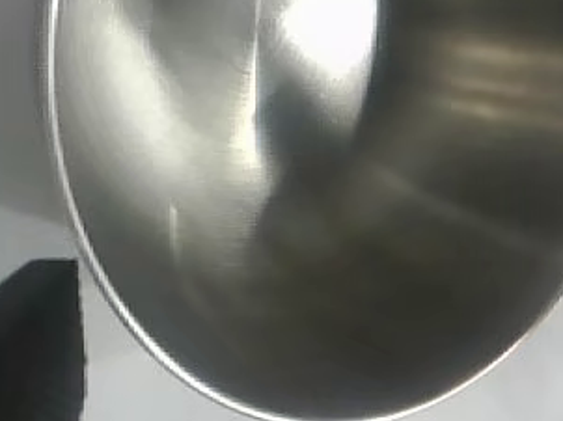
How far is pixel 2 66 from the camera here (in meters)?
0.306

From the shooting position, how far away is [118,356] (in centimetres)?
35.4

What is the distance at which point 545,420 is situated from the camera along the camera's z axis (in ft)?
1.673

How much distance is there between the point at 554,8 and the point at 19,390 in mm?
266

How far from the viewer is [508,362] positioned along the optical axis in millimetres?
484

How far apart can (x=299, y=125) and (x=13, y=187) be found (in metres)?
0.105

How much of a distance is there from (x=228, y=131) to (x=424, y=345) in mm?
108

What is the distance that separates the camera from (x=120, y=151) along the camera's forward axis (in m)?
0.323

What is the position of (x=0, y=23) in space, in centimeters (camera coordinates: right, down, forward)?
(-8.7, -5.9, 30.2)

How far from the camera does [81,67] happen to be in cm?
31.8

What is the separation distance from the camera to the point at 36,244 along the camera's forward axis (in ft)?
1.069

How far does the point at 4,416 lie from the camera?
0.102m

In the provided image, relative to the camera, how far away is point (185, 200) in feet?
1.109

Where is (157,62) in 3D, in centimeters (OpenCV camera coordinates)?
(-4.3, -5.2, 33.4)

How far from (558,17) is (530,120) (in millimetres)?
37

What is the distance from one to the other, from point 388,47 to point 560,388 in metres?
0.237

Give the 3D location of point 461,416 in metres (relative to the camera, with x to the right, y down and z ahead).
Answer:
(0.086, 0.097, 0.471)

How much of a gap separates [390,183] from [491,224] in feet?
0.140
